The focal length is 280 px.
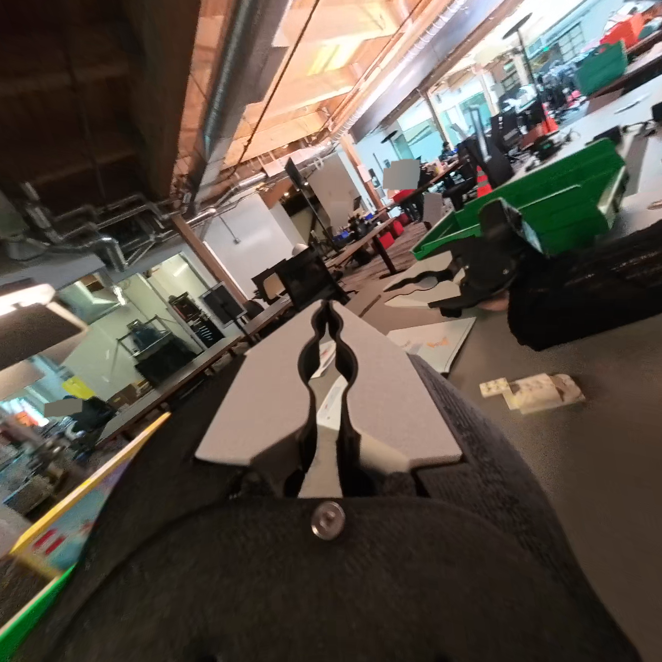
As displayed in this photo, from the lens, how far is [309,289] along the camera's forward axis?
7.859ft

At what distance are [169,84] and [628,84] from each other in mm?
4340

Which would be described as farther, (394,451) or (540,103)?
(540,103)

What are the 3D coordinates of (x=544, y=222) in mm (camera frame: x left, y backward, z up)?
(-309, -402, 157)

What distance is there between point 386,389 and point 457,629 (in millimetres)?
50

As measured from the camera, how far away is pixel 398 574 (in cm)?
4.4

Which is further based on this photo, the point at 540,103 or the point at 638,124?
the point at 540,103

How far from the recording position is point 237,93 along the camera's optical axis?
2787 millimetres

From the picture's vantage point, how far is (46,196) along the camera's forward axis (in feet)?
11.107

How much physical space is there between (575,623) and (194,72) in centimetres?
426.0

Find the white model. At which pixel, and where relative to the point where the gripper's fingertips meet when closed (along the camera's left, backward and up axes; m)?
(530,392), offset (-0.180, -0.099, -0.071)

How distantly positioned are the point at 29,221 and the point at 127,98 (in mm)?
1814

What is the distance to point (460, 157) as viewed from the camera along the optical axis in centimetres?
414.3

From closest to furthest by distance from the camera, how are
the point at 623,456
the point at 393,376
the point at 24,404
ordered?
the point at 393,376
the point at 623,456
the point at 24,404

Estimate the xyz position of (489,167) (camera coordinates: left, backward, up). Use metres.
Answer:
(-0.990, -1.739, 1.026)

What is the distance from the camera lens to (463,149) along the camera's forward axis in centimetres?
403.9

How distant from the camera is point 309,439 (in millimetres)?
71

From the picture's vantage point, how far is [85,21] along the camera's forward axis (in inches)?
90.43
